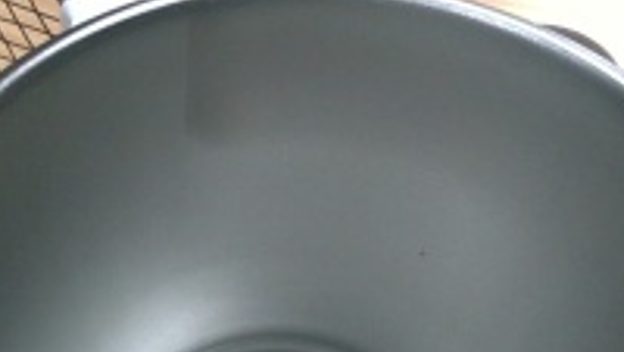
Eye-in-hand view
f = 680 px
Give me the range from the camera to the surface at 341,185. Estimated at 10.4 cm.
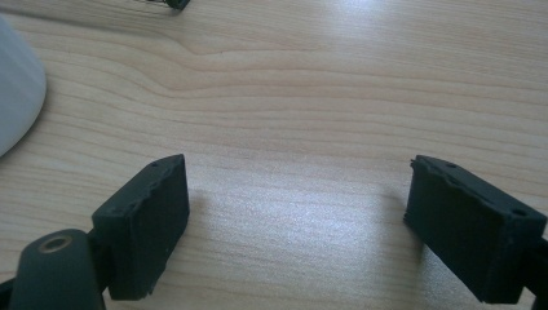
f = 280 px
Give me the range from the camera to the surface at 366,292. Estimated at 9.1 cm.
